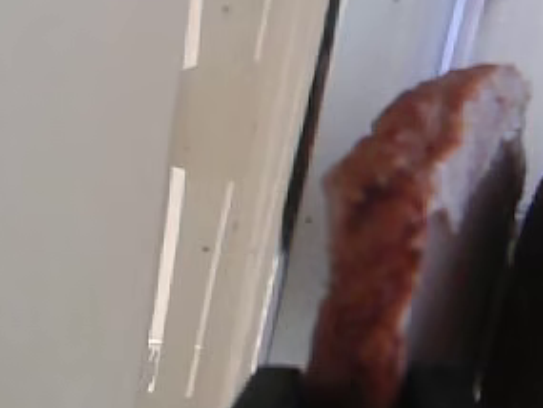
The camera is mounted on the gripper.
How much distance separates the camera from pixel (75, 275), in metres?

0.196 m

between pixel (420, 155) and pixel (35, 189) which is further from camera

pixel (35, 189)

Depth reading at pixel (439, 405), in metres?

0.103 m

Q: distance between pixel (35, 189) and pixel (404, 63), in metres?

0.078 m

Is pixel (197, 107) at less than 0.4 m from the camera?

yes

